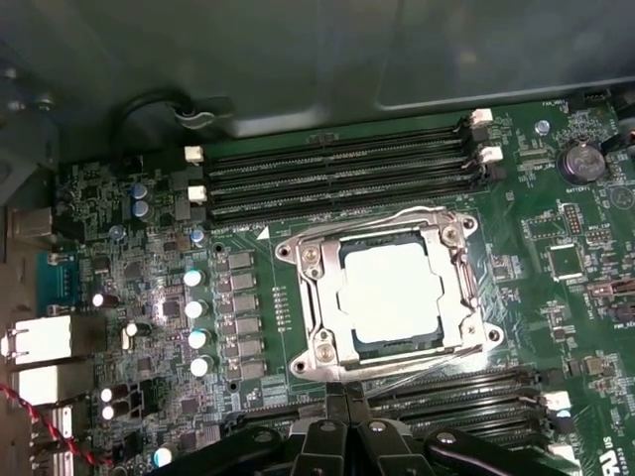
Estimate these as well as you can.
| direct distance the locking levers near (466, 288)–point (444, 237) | 2.6 centimeters |
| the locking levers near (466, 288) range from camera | 18.8 centimeters |
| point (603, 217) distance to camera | 20.1 centimeters |
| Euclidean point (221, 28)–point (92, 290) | 13.6 centimeters |
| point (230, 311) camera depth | 18.8 centimeters |
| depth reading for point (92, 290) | 19.1 centimeters |
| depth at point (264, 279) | 19.3 centimeters |
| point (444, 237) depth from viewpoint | 19.1 centimeters |
